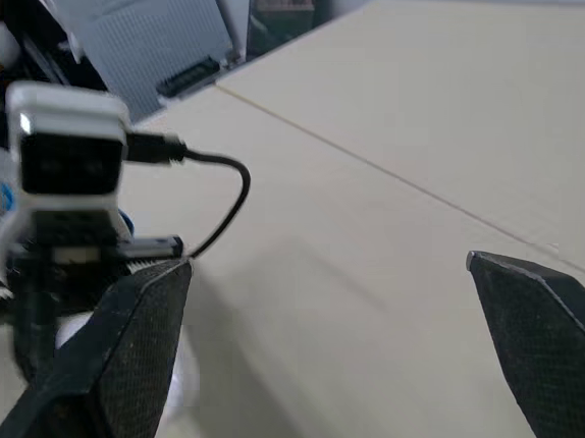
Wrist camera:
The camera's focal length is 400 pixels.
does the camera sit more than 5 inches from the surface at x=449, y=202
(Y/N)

Y

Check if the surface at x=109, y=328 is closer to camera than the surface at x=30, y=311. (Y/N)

Y

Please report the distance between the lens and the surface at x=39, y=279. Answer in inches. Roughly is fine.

7 inches

